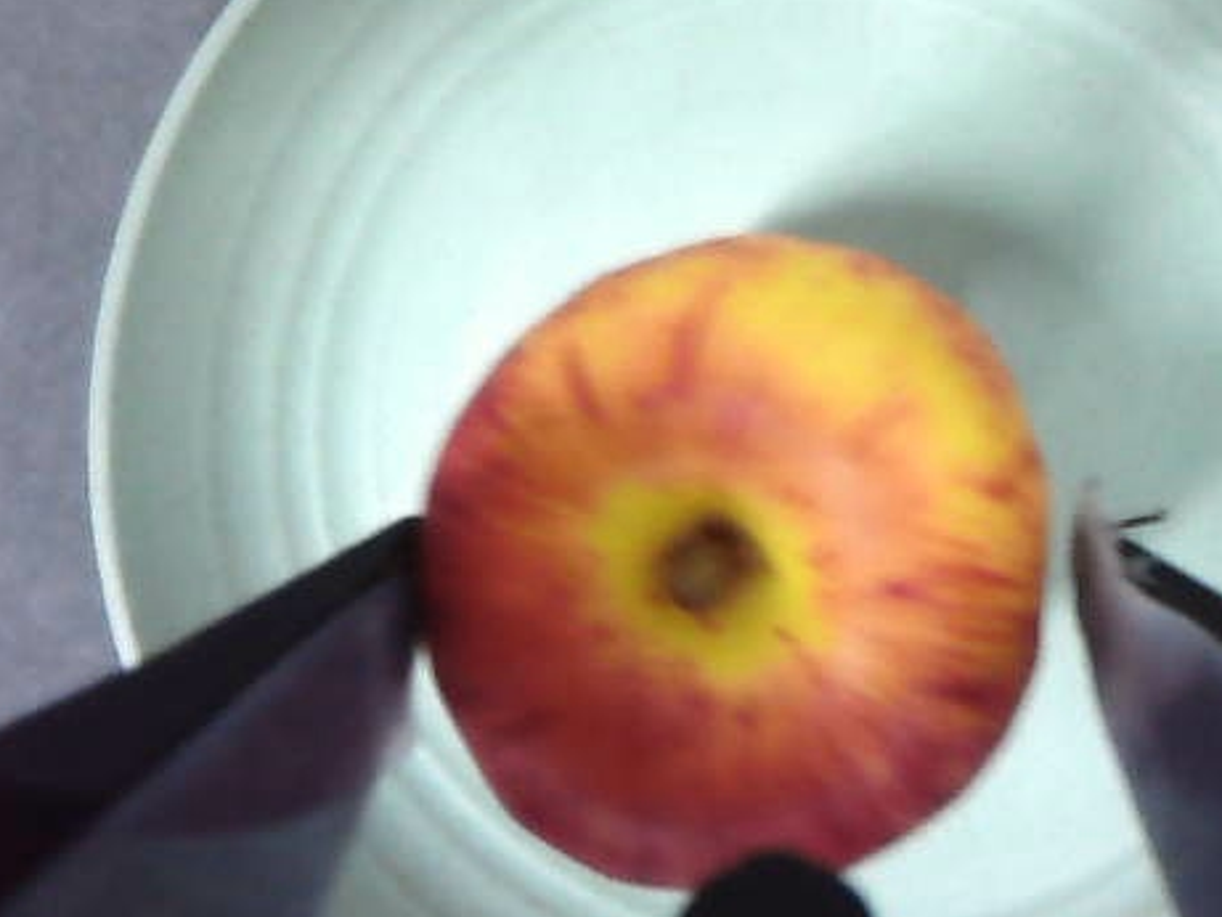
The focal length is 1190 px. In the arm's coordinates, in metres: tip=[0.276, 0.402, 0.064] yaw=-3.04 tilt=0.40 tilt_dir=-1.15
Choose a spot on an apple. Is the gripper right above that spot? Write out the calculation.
Apple: pixel (738, 563)
Going straight down, the gripper lands at: (756, 550)
Offset right in the image: about 0.000 m
Offset up in the image: about 0.002 m
Image right, in the arm's axes = (cos(yaw), sin(yaw)) = (cos(-3.04), sin(-3.04)) = (-0.995, -0.101)
Image up, in the arm's axes = (-sin(yaw), cos(yaw)) = (0.101, -0.995)
Move = offset right * image right + offset up * image up = 0.000 * (-0.995, -0.101) + 0.002 * (0.101, -0.995) = (0.000, -0.002) m
New position = tip + move = (0.276, 0.402) + (0.000, -0.002) = (0.276, 0.400) m
Distance to move = sqrt(0.000^2 + (-0.002)^2) = 0.002 m
Lined up (within 0.02 m)? 0.002 < 0.02, so yes
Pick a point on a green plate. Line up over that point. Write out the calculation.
Green plate: pixel (685, 6)
Going straight down, the gripper lands at: (756, 550)
Offset right in the image: about -0.018 m
Offset up in the image: about 0.073 m
Image right, in the arm's axes = (cos(yaw), sin(yaw)) = (cos(-3.04), sin(-3.04)) = (-0.995, -0.101)
Image up, in the arm's axes = (-sin(yaw), cos(yaw)) = (0.101, -0.995)
Move = offset right * image right + offset up * image up = -0.018 * (-0.995, -0.101) + 0.073 * (0.101, -0.995) = (0.025, -0.071) m
New position = tip + move = (0.276, 0.402) + (0.025, -0.071) = (0.301, 0.331) m
Distance to move = sqrt(0.025^2 + (-0.071)^2) = 0.075 m
Lined up before moving (within 0.02 m)? 0.075 >= 0.02, so no
